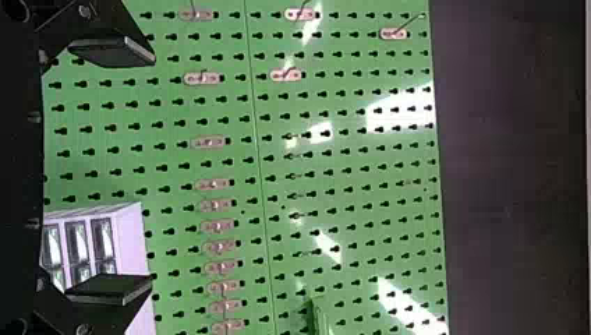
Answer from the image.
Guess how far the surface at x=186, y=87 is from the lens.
Roughly 700 mm.
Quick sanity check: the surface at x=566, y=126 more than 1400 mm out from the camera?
no
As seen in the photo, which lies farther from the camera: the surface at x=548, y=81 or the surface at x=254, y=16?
The surface at x=548, y=81 is farther.
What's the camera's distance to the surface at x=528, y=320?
About 1003 mm.
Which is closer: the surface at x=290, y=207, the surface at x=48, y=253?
The surface at x=48, y=253 is nearer the lens.
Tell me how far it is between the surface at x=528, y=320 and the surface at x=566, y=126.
The distance is about 660 mm.
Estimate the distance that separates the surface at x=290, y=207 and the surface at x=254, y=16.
About 487 mm.
